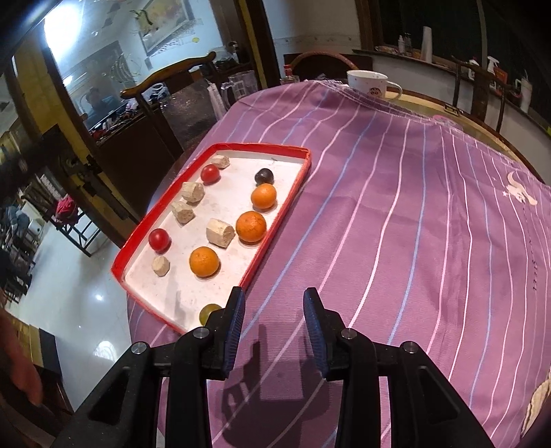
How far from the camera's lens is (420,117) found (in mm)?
363

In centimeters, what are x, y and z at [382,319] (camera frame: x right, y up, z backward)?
(10.5, -7.8, -17.0)

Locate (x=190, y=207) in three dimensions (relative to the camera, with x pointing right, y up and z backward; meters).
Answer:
(-0.118, 0.044, -0.289)

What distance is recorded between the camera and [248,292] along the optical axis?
0.705ft

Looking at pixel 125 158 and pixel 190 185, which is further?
pixel 125 158

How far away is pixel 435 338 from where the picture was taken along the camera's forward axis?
0.140m

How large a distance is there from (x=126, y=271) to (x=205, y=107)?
2.237 feet

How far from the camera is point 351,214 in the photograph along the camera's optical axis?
0.246 metres

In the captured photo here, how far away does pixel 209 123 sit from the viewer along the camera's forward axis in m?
0.717

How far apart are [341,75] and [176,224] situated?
1.691 m

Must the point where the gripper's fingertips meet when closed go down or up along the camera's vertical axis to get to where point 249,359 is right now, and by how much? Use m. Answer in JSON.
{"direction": "down", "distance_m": 0.078}

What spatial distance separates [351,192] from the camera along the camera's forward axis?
0.868 feet

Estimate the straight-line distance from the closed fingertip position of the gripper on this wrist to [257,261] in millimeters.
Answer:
83

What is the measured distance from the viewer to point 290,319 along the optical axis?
190 mm

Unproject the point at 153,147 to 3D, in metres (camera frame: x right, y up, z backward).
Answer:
(-0.670, 0.505, -0.979)

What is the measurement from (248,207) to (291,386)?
225mm

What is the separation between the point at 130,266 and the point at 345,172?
0.354 m

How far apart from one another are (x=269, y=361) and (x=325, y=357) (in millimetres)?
124

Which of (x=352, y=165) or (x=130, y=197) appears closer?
(x=352, y=165)

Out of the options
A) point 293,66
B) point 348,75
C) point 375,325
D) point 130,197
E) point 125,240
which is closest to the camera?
point 375,325

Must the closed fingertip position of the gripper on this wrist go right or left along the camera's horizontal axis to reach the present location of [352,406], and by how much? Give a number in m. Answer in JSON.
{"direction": "right", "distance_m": 0.022}

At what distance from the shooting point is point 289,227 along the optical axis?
9.98 inches

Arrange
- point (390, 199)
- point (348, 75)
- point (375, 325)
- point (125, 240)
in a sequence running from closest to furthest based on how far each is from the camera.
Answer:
point (375, 325), point (390, 199), point (348, 75), point (125, 240)

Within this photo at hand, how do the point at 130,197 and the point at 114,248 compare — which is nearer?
the point at 130,197

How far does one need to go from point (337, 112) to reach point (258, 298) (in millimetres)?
440

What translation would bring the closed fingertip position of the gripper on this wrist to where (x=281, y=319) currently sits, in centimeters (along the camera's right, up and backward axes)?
(0.8, -4.2, -6.2)

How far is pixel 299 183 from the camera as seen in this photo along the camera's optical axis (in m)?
0.272
